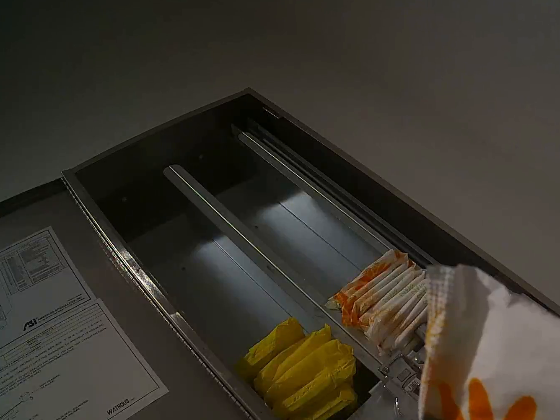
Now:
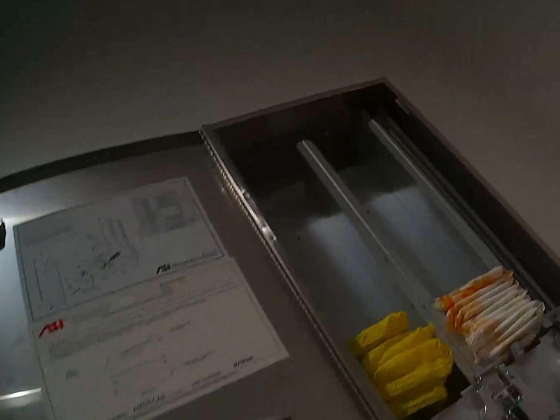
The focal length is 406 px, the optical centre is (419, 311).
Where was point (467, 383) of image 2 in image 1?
[376, 379]
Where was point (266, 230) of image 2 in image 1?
[132, 263]
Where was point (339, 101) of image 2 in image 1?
[205, 120]
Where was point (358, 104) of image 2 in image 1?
[227, 120]
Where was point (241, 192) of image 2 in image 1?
[103, 229]
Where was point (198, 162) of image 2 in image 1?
[63, 209]
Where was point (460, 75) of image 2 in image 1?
[335, 76]
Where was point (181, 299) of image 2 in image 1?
[49, 352]
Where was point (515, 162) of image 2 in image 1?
[402, 149]
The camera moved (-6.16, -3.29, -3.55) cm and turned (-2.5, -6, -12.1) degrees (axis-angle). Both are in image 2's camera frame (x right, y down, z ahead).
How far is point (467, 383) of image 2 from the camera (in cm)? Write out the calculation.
In image 1: (376, 379)
Lens distortion: small
Without the rotation = (376, 379) rotated by (2.5, 6, 12.1) degrees = (407, 355)
Disparity in x = 407 − 467 = -60 px
Pixels from centre = 407 − 419 = -12 px
Depth = (focal length × move right − pixels from centre × move ahead) / disparity = (406 × (-6.16) − (-12) × (-3.55)) / (-60) = (-2500.96 − 42.6) / (-60) = -2543.56 / (-60) = 42.4 cm
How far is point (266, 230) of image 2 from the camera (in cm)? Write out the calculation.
In image 1: (132, 263)
Lens distortion: too large to triangulate
Estimated depth ≈ 44.3 cm
